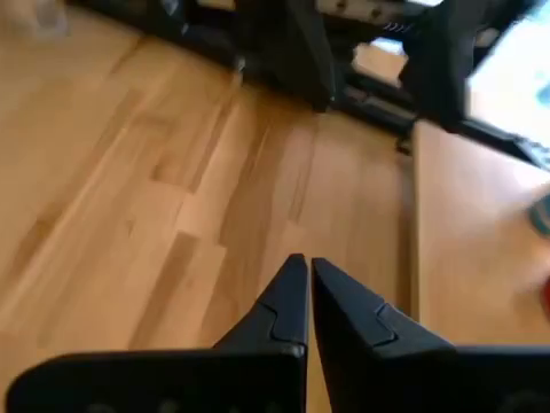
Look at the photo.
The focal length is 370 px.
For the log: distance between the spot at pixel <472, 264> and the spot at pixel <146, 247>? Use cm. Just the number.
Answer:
28.4
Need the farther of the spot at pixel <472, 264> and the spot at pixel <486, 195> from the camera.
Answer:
spot at pixel <486, 195>
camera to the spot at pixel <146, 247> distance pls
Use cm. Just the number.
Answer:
30.0
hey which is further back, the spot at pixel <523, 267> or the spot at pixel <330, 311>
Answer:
spot at pixel <523, 267>
